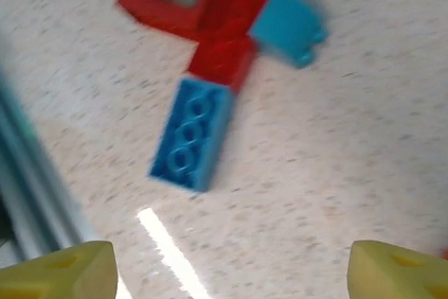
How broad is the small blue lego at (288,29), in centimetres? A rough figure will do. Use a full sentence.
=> The small blue lego at (288,29) measures 4 cm across.
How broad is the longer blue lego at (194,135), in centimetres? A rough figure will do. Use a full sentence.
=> The longer blue lego at (194,135) measures 3 cm across.
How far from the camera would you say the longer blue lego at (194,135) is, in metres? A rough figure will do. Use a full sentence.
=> From where the picture was taken, the longer blue lego at (194,135) is about 0.25 m away.
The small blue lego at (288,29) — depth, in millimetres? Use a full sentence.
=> The small blue lego at (288,29) lies at roughly 238 mm from the camera.
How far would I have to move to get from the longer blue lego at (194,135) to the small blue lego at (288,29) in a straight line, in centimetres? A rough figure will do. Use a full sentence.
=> As the crow flies, the longer blue lego at (194,135) to the small blue lego at (288,29) is 8 cm.
